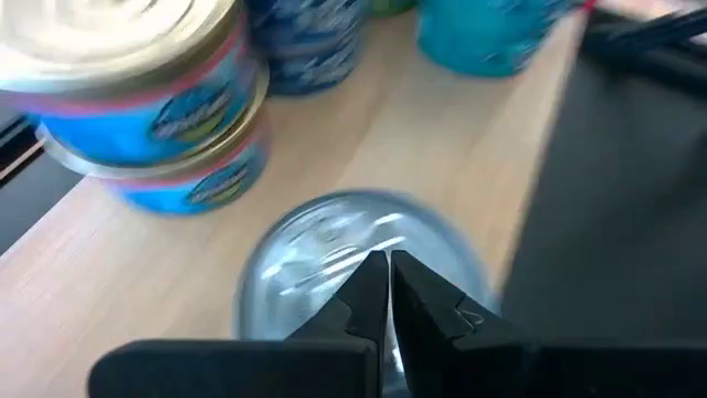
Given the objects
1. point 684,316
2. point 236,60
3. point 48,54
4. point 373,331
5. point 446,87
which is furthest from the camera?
point 684,316

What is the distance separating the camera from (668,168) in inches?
14.86

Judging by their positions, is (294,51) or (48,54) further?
(294,51)

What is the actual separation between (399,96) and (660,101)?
404 mm

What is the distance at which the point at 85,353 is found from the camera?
136mm

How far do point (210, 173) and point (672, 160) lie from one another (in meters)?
0.47

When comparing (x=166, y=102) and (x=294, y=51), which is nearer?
(x=166, y=102)

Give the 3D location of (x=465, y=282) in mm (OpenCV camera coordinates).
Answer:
(47, 34, 153)

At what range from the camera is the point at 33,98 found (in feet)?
0.31

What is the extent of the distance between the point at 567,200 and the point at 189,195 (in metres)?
0.34

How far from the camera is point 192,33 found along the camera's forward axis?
105 mm

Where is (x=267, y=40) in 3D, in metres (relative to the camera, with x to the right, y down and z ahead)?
(-0.042, -0.076, 0.167)

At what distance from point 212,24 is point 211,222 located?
3.48 inches

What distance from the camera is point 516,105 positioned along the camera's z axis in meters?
0.21

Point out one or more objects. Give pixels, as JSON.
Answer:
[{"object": "silver-lidded tin", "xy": [326, 245]}]

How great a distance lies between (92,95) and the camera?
9.6 centimetres

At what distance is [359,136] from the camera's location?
19.3cm

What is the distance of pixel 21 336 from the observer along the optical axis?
0.14 metres
